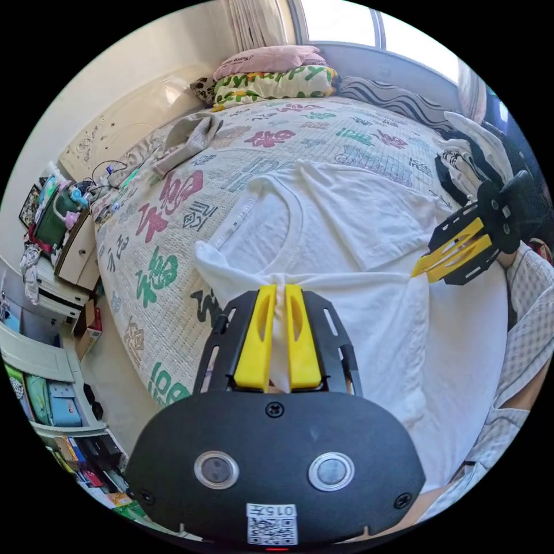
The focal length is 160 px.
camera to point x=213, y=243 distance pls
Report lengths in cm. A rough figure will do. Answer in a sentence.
In camera coordinates, point x=213, y=243 has a depth of 25 cm.
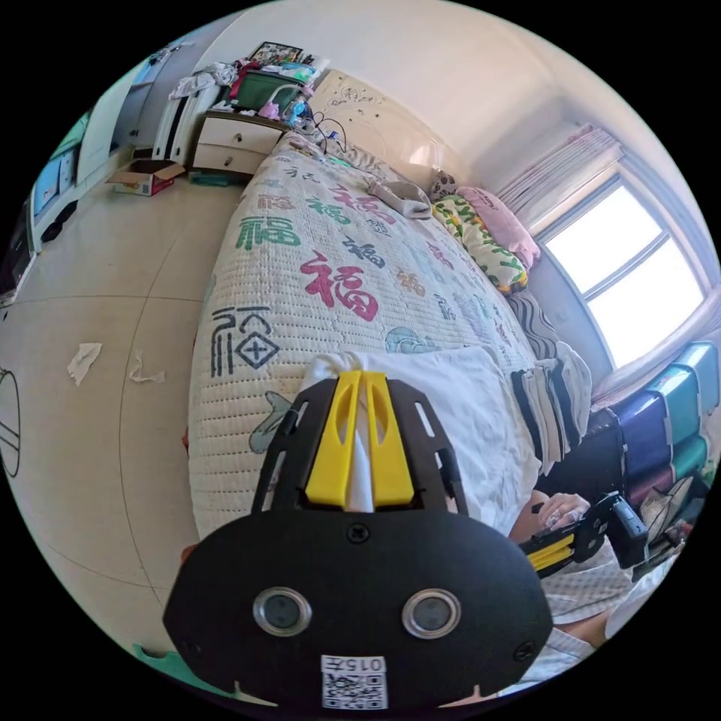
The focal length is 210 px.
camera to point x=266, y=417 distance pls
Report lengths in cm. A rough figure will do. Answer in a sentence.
In camera coordinates, point x=266, y=417 has a depth of 16 cm.
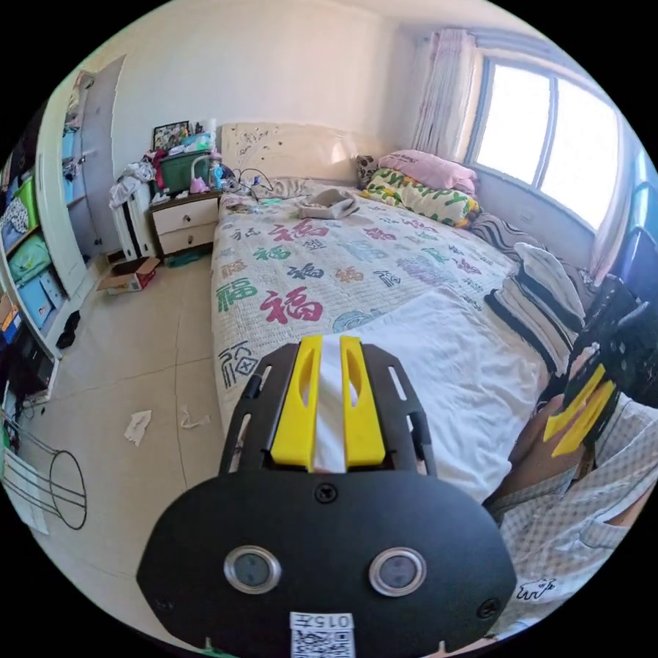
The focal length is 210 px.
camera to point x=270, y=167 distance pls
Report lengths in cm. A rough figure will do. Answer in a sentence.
In camera coordinates, point x=270, y=167 has a depth of 168 cm.
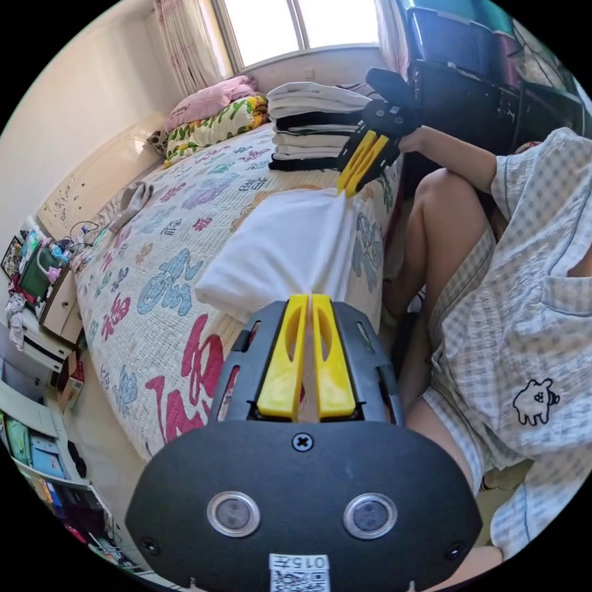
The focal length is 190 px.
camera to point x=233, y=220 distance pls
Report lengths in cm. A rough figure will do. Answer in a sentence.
In camera coordinates, point x=233, y=220 has a depth of 41 cm.
